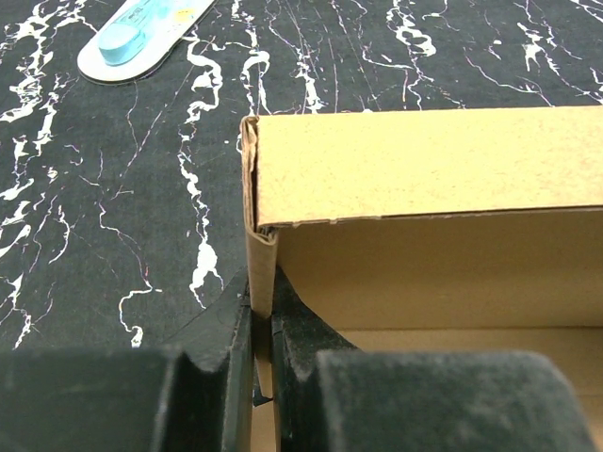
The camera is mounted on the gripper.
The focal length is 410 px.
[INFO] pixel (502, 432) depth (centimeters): 3.1
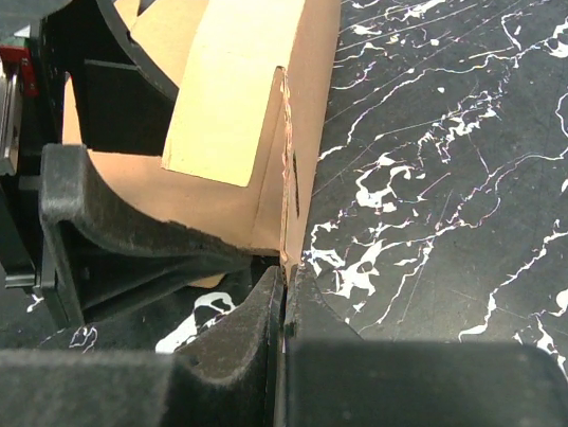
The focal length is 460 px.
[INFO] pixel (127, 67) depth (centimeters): 19.3
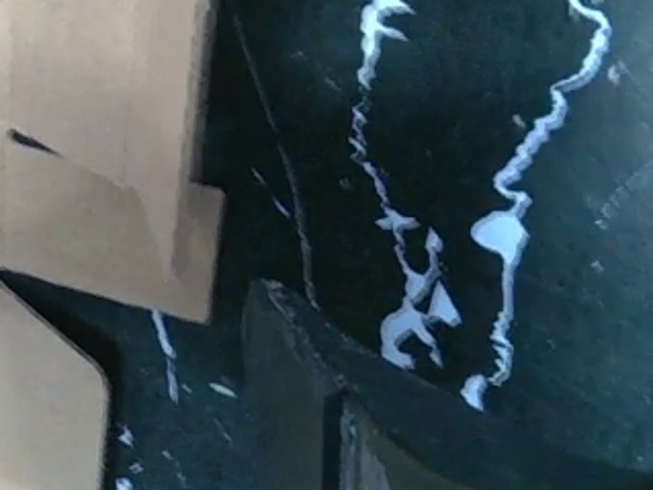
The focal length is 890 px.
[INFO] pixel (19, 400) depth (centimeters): 17.4
